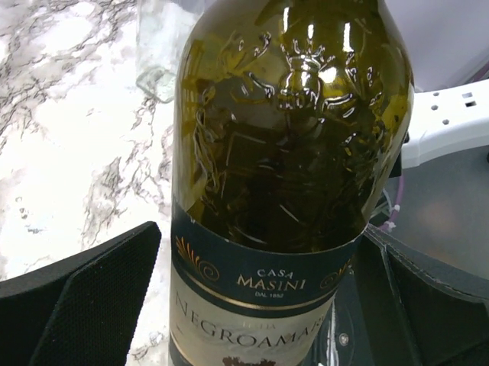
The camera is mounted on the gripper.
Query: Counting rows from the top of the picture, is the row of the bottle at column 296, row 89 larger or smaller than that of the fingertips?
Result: Smaller
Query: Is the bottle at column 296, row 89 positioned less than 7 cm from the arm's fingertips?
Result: No
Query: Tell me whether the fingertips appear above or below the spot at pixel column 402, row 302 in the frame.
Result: Above
